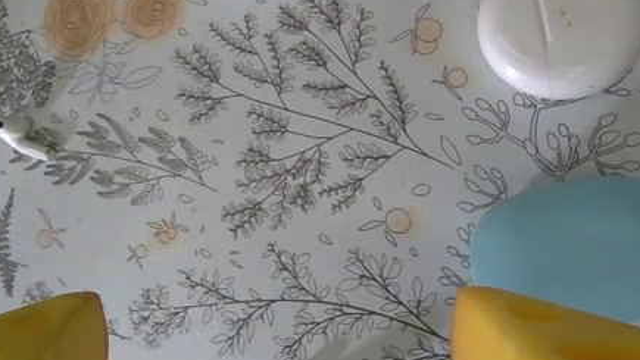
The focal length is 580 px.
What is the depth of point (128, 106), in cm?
25.4
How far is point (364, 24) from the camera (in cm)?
21.9
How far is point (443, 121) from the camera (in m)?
0.203
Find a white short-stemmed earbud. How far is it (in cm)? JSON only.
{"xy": [13, 128], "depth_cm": 26.2}
